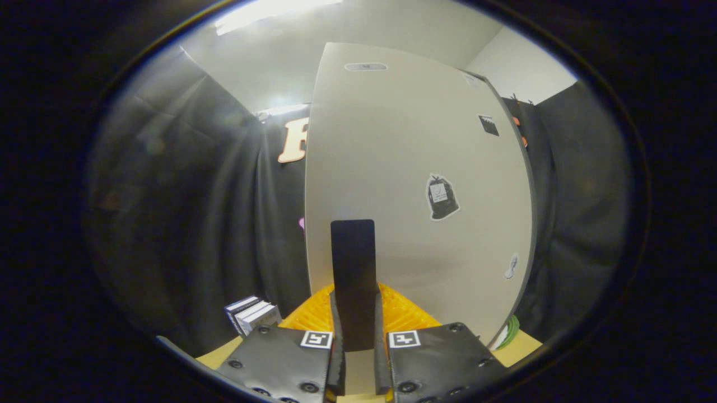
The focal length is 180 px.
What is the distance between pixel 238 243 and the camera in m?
0.689

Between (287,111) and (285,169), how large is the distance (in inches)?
18.77

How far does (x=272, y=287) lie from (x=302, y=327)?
0.876 m

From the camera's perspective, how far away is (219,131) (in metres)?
0.547

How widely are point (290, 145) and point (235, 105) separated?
1.398 ft

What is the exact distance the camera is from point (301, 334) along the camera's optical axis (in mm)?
62

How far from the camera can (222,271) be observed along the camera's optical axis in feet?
1.868

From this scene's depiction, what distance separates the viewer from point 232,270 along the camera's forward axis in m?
0.621

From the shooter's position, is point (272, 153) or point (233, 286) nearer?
point (233, 286)

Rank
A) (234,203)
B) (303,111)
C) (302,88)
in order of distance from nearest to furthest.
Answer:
1. (234,203)
2. (303,111)
3. (302,88)

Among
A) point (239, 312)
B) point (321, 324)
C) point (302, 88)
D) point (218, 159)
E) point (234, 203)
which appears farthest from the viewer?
point (302, 88)

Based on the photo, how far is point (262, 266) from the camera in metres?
0.762

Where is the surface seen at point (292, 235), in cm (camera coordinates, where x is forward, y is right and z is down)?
(75.1, -30.8, 13.3)

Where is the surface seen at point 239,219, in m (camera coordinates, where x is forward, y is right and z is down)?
(0.712, -0.571, 0.058)

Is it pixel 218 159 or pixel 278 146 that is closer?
pixel 218 159

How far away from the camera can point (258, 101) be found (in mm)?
1713

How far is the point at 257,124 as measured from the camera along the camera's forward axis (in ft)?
2.700

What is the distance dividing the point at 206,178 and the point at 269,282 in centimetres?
62.0

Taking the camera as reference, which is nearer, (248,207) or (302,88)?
(248,207)

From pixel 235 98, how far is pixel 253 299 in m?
1.041

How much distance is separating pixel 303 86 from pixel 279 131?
1.451m

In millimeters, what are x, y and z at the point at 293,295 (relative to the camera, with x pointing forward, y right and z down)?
(732, -329, 472)

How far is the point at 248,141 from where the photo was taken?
0.763 m
